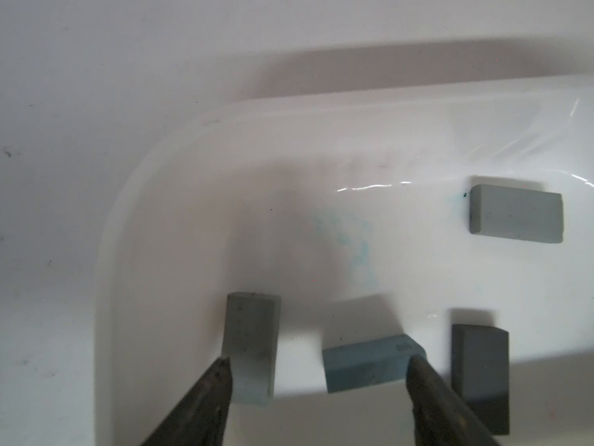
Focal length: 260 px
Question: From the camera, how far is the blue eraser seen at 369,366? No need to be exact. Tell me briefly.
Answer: The camera is separated from the blue eraser seen at 369,366 by 12 centimetres.

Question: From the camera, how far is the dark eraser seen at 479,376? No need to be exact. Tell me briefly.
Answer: The camera is separated from the dark eraser seen at 479,376 by 12 centimetres.

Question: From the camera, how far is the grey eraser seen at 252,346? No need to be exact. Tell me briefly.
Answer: The camera is separated from the grey eraser seen at 252,346 by 12 centimetres.

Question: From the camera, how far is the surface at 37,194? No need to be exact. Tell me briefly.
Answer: The camera is separated from the surface at 37,194 by 15 centimetres.

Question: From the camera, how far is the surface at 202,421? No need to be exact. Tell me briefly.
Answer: The camera is separated from the surface at 202,421 by 8 centimetres.

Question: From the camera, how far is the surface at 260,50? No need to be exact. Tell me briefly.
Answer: The camera is separated from the surface at 260,50 by 15 centimetres.

